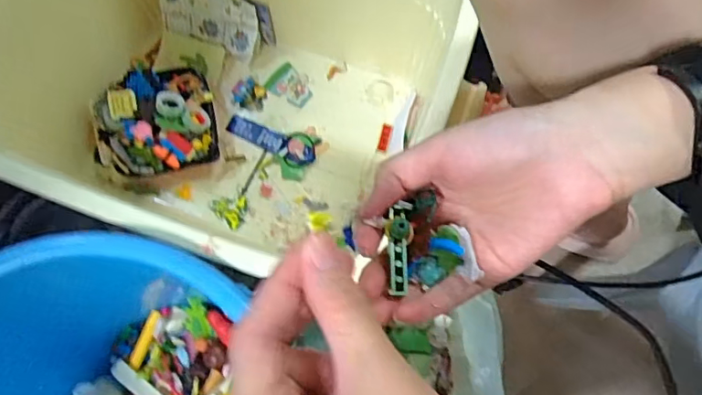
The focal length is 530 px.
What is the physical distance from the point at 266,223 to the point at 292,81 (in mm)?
212

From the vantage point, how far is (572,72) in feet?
1.059

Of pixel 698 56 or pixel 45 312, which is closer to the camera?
pixel 698 56

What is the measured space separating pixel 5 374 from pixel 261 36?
526 mm

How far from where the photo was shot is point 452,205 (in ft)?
0.948

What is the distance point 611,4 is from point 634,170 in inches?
3.99

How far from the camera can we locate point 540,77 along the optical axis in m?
0.342

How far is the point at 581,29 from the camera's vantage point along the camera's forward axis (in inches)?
11.76

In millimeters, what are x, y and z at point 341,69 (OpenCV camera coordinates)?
(-14, -184, 771)

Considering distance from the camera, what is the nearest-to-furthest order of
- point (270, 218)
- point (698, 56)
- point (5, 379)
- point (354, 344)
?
point (354, 344), point (698, 56), point (5, 379), point (270, 218)

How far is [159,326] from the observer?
67.1cm

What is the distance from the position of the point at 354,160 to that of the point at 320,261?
554 millimetres

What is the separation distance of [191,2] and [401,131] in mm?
344

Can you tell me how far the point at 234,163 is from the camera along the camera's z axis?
75.7 centimetres

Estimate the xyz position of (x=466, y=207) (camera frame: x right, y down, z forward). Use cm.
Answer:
(6.2, 0.5, 28.7)

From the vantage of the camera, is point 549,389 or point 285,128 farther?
point 285,128

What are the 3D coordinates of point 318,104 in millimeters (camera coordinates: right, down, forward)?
(-47, -134, 770)

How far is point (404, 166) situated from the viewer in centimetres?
27.4

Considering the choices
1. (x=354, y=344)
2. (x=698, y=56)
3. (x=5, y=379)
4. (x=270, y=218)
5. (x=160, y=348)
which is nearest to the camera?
(x=354, y=344)

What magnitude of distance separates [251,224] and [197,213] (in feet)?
0.254

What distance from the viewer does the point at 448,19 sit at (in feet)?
1.884

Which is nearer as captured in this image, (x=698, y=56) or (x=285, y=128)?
(x=698, y=56)

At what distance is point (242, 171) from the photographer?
0.757 m
